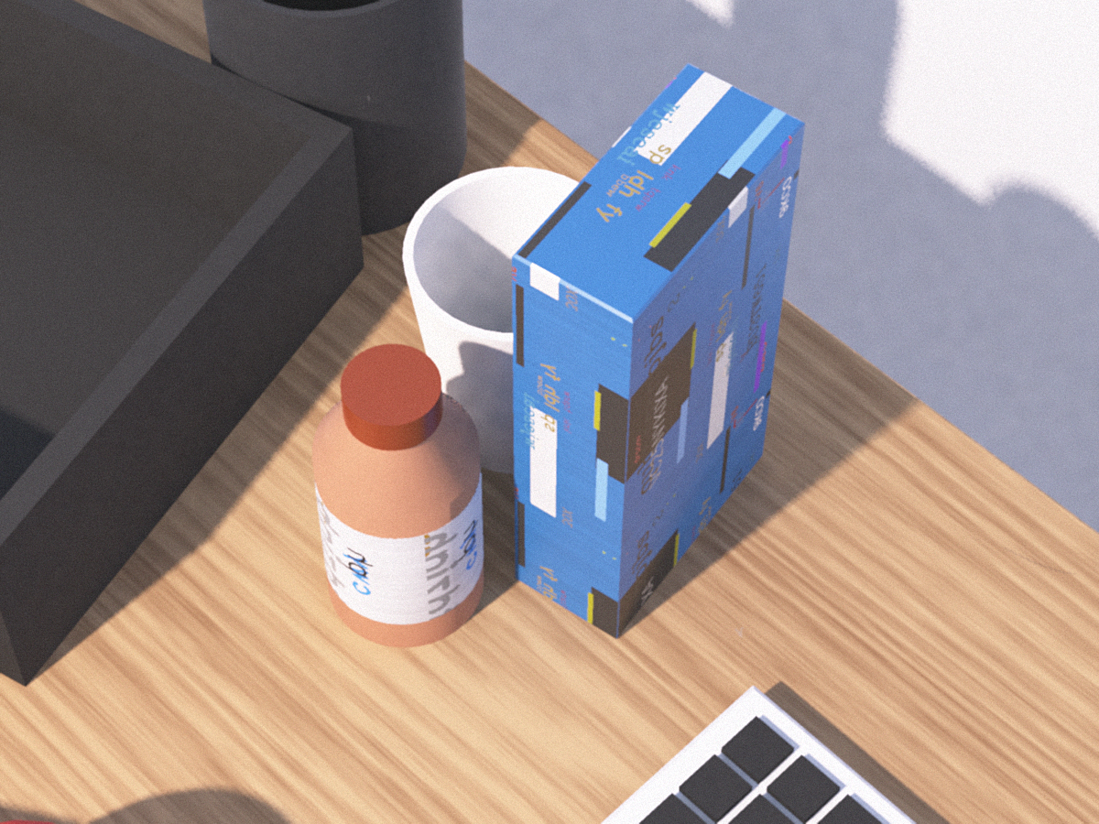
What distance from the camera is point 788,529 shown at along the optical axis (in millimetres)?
865

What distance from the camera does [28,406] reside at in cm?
88.9

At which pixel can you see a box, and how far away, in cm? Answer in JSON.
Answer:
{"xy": [648, 344], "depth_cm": 72.1}

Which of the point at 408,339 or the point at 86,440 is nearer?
the point at 86,440

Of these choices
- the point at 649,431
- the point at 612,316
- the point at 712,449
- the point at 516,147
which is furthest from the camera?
the point at 516,147

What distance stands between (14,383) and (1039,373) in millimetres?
571

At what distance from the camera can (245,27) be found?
85.9 cm

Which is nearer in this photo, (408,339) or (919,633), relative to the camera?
(919,633)

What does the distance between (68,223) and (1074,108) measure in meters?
0.455

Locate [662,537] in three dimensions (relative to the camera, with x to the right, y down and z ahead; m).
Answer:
(0.036, 0.040, 0.827)

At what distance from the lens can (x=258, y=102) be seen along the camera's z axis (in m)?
0.874

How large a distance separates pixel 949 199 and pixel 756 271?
0.489 m

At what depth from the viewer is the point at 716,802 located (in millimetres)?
788

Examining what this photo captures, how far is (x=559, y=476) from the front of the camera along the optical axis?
0.786 m

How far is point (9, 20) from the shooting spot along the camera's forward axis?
0.914 meters

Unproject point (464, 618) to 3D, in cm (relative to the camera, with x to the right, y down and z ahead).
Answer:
(-2.8, 6.7, 84.1)

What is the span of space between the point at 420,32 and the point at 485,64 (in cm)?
62.8

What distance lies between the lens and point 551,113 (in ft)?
4.824
